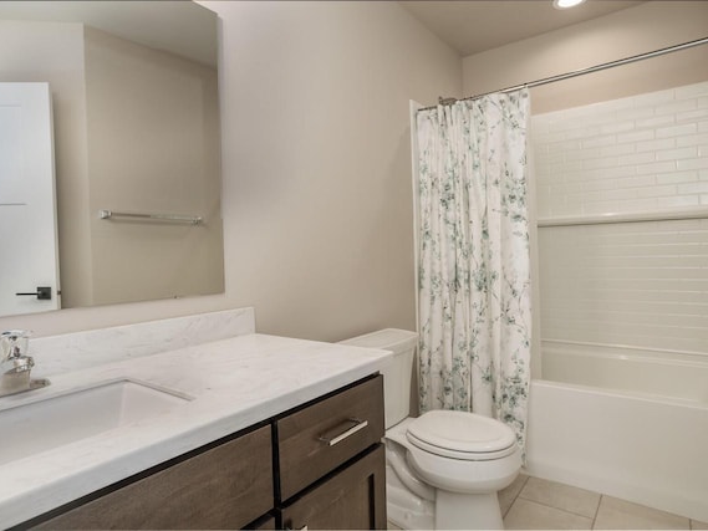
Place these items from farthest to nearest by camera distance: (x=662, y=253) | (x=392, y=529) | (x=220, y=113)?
(x=662, y=253) → (x=392, y=529) → (x=220, y=113)

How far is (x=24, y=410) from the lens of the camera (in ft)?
2.71

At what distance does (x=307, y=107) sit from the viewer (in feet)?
5.98

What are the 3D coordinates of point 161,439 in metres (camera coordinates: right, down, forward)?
(-0.28, 0.25, 0.62)

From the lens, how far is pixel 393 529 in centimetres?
175

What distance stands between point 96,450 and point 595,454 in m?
2.09

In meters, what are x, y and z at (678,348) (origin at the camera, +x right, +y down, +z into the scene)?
(1.84, 0.47, 2.45)

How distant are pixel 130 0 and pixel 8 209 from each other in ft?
2.38

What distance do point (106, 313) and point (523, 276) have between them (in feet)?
5.63

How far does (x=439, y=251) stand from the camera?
2312mm

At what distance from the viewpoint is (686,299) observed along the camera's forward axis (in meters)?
2.44

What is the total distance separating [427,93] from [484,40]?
0.69 metres

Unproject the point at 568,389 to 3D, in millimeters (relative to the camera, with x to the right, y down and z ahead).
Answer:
(1002, 583, 2020)

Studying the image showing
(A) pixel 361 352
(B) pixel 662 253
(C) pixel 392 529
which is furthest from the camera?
(B) pixel 662 253

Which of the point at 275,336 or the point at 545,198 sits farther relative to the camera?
the point at 545,198

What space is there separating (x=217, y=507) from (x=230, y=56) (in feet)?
4.61

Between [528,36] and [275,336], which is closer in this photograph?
[275,336]

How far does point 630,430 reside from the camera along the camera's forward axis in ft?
6.22

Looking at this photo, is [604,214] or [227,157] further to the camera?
[604,214]

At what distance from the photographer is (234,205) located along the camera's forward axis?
150cm

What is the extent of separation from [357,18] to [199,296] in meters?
1.59

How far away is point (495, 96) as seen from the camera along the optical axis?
2.11 meters

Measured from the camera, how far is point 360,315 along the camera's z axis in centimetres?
208
